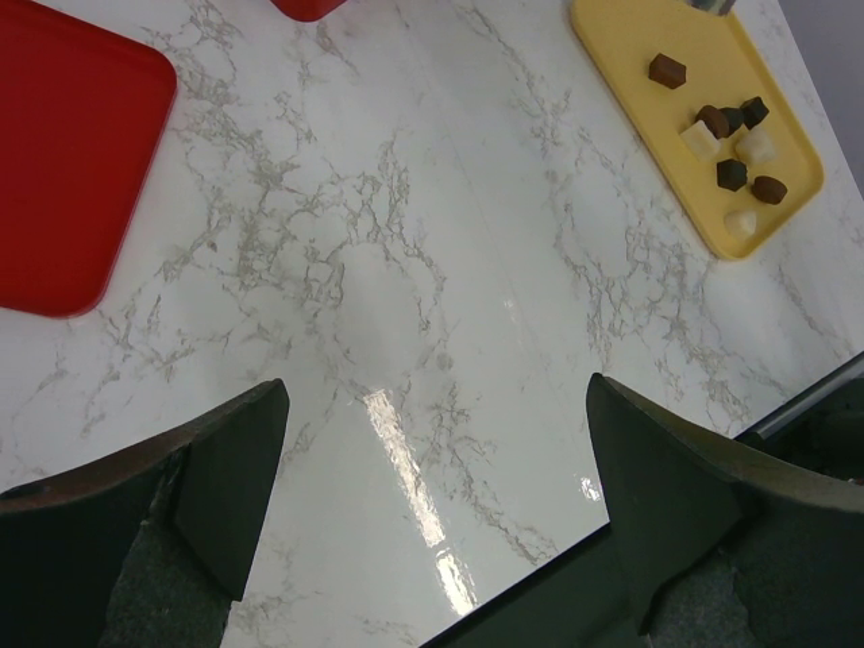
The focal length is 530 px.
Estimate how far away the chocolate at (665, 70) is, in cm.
54.4
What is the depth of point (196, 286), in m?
0.336
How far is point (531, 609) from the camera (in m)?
0.376
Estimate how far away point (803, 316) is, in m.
0.555
